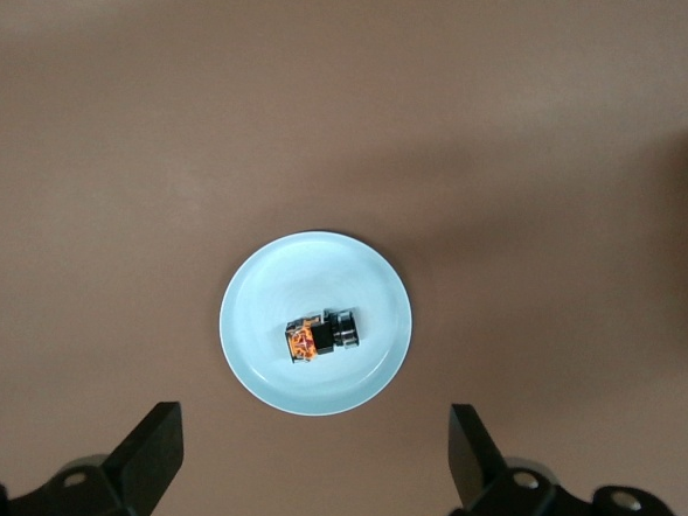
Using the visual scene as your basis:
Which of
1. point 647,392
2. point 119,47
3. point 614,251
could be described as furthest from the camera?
point 647,392

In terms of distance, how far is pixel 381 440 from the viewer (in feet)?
1.575

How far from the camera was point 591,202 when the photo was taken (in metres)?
0.446

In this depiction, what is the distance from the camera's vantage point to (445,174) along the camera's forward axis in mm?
434

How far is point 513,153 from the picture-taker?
0.433m

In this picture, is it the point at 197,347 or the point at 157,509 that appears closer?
the point at 197,347

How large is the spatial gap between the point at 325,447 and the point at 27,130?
0.421 m

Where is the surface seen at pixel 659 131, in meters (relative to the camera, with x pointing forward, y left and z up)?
(0.436, -0.307, 0.123)

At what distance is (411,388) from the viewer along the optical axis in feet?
1.546

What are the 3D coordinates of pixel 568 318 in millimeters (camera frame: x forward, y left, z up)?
(467, -232, -62)

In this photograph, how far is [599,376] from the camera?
1.576 feet

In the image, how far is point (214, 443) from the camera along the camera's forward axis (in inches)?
18.53

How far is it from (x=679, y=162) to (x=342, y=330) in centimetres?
37.1

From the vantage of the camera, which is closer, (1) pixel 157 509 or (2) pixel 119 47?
(2) pixel 119 47

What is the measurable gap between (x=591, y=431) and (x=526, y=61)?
1.293 feet

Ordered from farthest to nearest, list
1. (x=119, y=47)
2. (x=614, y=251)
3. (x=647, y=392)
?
(x=647, y=392), (x=614, y=251), (x=119, y=47)

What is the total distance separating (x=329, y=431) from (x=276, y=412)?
0.060 meters

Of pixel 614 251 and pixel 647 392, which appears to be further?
pixel 647 392

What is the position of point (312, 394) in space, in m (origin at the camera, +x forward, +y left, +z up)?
(0.458, 0.032, -0.138)

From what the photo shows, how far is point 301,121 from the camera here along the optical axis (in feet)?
1.373

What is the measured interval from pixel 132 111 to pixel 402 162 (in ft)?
0.827

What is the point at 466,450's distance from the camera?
128mm

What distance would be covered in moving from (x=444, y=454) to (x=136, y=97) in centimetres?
47.2
